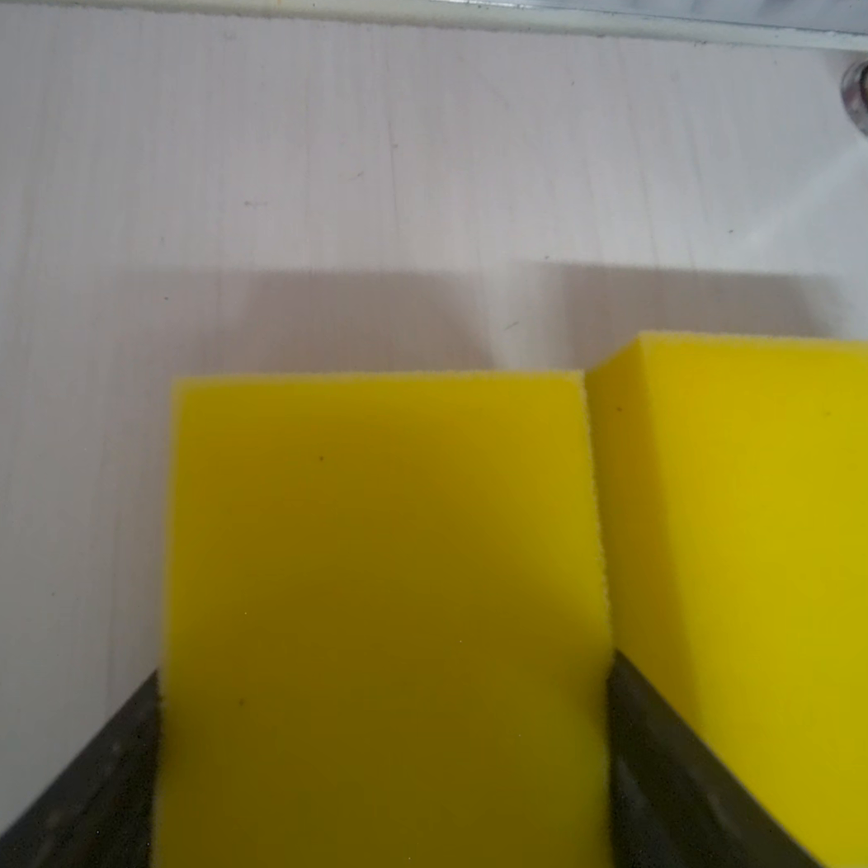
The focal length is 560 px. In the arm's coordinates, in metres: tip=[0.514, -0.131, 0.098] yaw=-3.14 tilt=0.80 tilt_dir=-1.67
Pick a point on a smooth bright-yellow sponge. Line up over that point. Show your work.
Smooth bright-yellow sponge: at (386, 610)
Spot straight below the gripper: (392, 692)
Gap right in the picture ≈ -0.003 m
Gap up in the picture ≈ 0.014 m
Picture right, in the arm's axes = (cos(yaw), sin(yaw)) = (cos(-3.14), sin(-3.14)) = (-1.000, -0.002)
Picture up, in the arm's axes = (-sin(yaw), cos(yaw)) = (0.002, -1.000)
Move = gap right × picture right + gap up × picture up = -0.003 × (-1.000, -0.002) + 0.014 × (0.002, -1.000) = (0.003, -0.014) m
Goal = tip + move = (0.514, -0.131) + (0.003, -0.014) = (0.517, -0.145) m
Length of the move = √(0.003² + (-0.014)²) = 0.014 m
Lined up already (within 0.02 m)? 0.014 < 0.02, so yes
